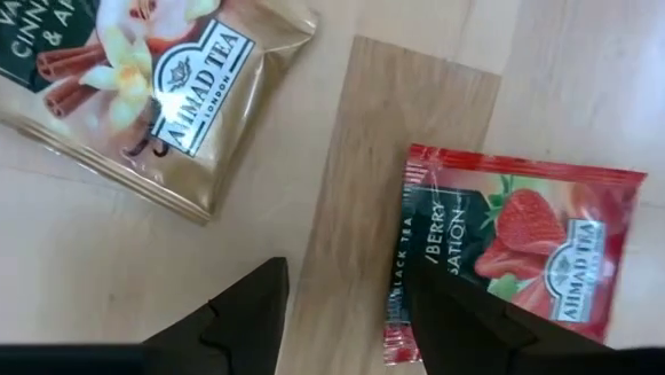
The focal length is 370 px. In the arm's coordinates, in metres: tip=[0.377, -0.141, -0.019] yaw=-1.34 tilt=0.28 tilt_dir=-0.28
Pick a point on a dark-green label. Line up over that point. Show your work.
Dark-green label: at (29, 28)
Spot straight below the gripper: (346, 274)
Gap right in the image ~ -0.071 m
Gap up in the image ~ 0.060 m
Image right, in the arm's axes = (cos(yaw), sin(yaw)) = (cos(-1.34), sin(-1.34)) = (0.229, -0.973)
Image up, in the arm's axes = (-sin(yaw), cos(yaw)) = (0.973, 0.229)
Move = gap right * image right + gap up * image up = -0.071 * (0.229, -0.973) + 0.060 * (0.973, 0.229) = (0.042, 0.083) m
New position = tip + move = (0.377, -0.141) + (0.042, 0.083) = (0.419, -0.058) m
Distance to move = sqrt(0.042**2 + 0.083**2) = 0.093 m
Lined up before moving (within 0.02 m)? 0.093 >= 0.02, so no
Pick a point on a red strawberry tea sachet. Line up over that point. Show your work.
Red strawberry tea sachet: at (514, 224)
Spot straight below the gripper: (346, 274)
Gap right in the image ~ 0.040 m
Gap up in the image ~ 0.017 m
Image right, in the arm's axes = (cos(yaw), sin(yaw)) = (cos(-1.34), sin(-1.34)) = (0.229, -0.973)
Image up, in the arm's axes = (-sin(yaw), cos(yaw)) = (0.973, 0.229)
Move = gap right * image right + gap up * image up = 0.040 * (0.229, -0.973) + 0.017 * (0.973, 0.229) = (0.026, -0.035) m
New position = tip + move = (0.377, -0.141) + (0.026, -0.035) = (0.403, -0.176) m
Distance to move = sqrt(0.026**2 + (-0.035)**2) = 0.044 m
Lined up before moving (within 0.02 m)? 0.044 >= 0.02, so no
